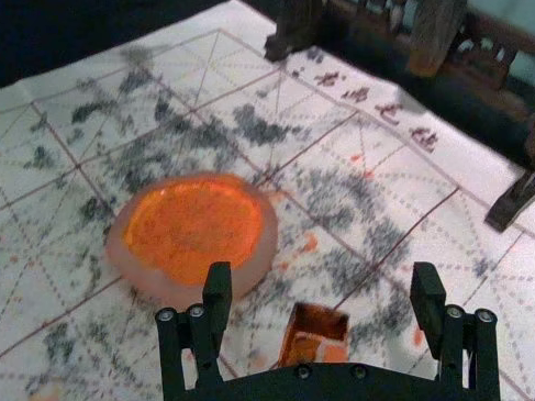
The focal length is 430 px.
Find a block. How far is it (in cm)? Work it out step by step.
Position in the image: (313, 337)
Edge pixels: (285, 334), (347, 334)
Size in the image = 347 − 285 = 62 px
Real size ≈ 2.9 cm
Distance = focal length × real size ÷ size in the image = 430 × 2.9 ÷ 62 = 20.1 cm
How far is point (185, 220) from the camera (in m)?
0.268
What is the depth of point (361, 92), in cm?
38.0
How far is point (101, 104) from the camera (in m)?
0.369
